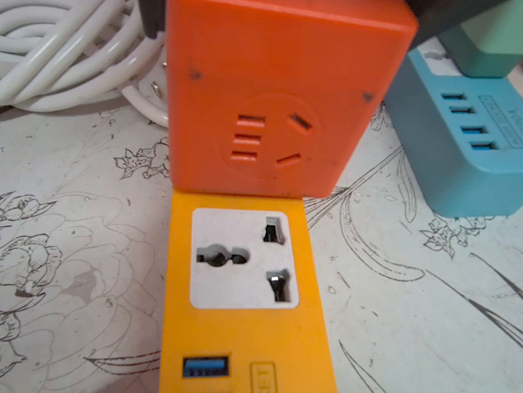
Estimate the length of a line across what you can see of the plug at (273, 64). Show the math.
Physical size ≈ 5.4 cm
Edges: (166, 64), (400, 64)
Size in the image = 400 - 166 = 234 px
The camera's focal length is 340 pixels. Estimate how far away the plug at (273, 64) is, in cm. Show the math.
Depth = focal length * physical size / size in the image = 340 * 5.4 / 234 = 7.8 cm
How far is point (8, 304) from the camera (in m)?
0.125
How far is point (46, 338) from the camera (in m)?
0.120
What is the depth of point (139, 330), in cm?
12.4
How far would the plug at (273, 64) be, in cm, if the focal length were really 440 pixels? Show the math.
Depth = focal length * physical size / size in the image = 440 * 5.4 / 234 = 10.2 cm
